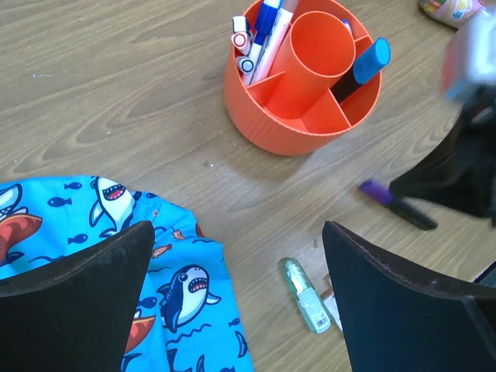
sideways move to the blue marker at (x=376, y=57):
11.2 centimeters right
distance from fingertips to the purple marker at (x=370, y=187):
27.0 centimeters
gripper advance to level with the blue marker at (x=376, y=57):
16.5 centimeters
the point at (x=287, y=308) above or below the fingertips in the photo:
below
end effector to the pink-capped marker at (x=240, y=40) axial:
14.9 centimeters
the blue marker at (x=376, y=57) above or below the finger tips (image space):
above
